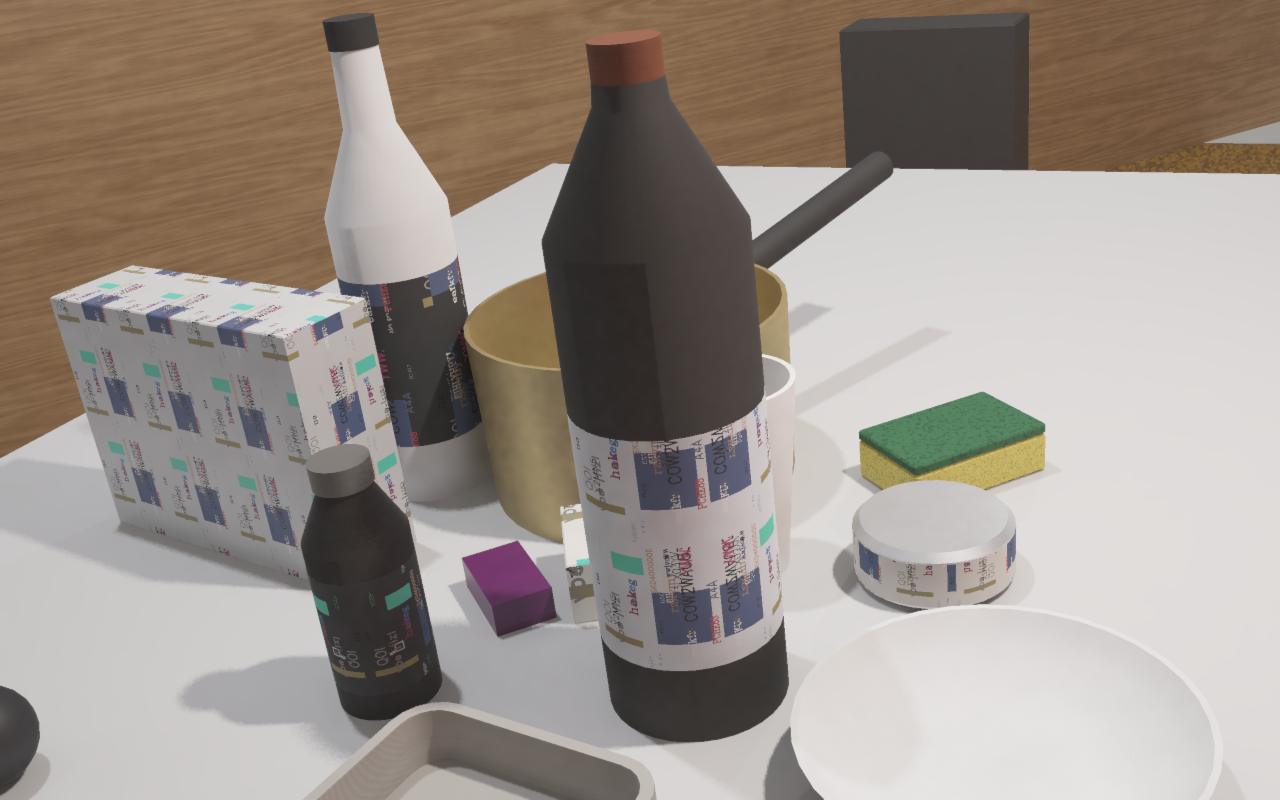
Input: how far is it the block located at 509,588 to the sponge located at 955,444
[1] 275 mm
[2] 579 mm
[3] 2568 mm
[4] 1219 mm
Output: [1] 275 mm
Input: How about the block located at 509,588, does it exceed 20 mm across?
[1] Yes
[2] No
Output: [1] Yes
